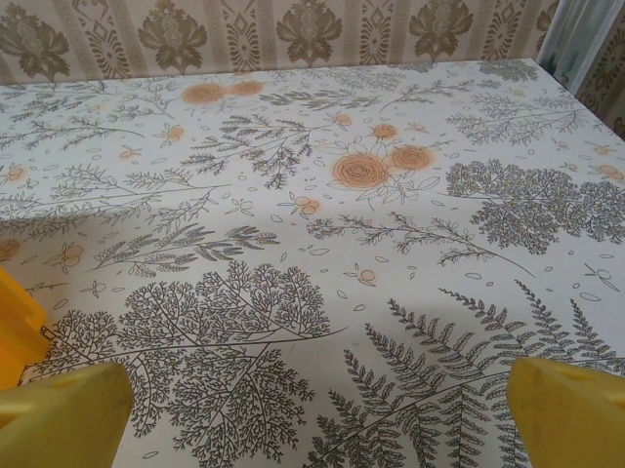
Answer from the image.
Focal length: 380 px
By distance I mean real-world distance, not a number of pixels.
### Give me the direct distance from the spot at x=34, y=226 to the spot at x=27, y=29.
Somewhere around 26.1 cm.

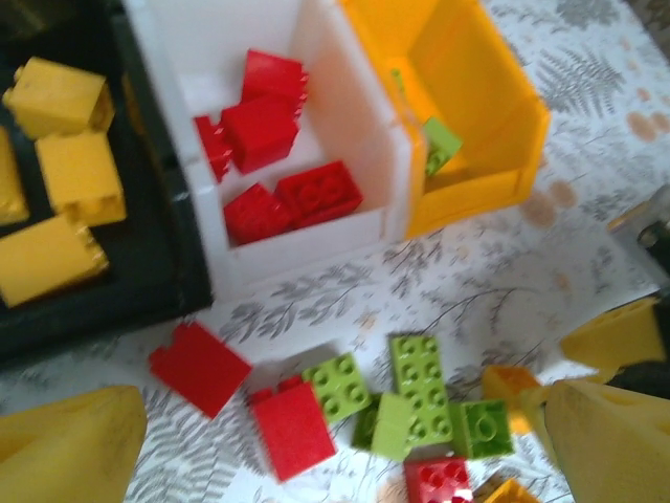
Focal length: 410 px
### Give me the direct distance from the spot at x=51, y=116 to the spot at x=139, y=172.
Somewhere around 5.2 cm.

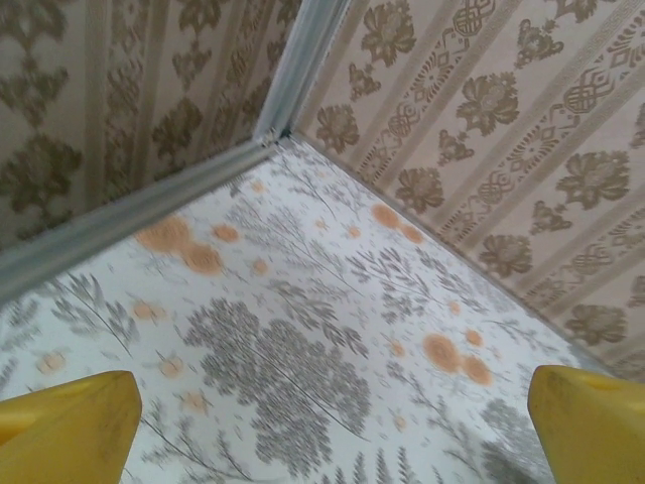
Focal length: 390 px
### Give me the direct distance from the spot at x=301, y=456 to the spot at x=519, y=167.
Somewhere around 38.4 cm.

